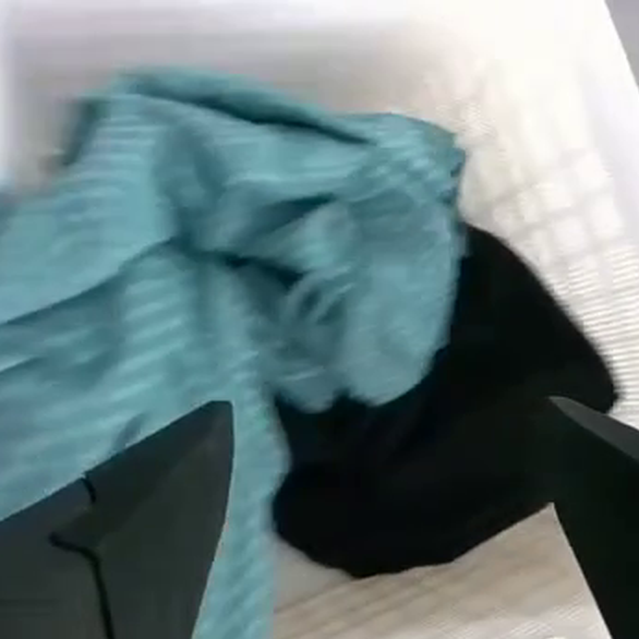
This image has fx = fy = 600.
**Question:** Where's the crumpled black cloth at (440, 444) relative to you, gripper frame, all three ways?
**Answer:** Right: 4.2 centimeters, down: 12.0 centimeters, forward: 19.3 centimeters

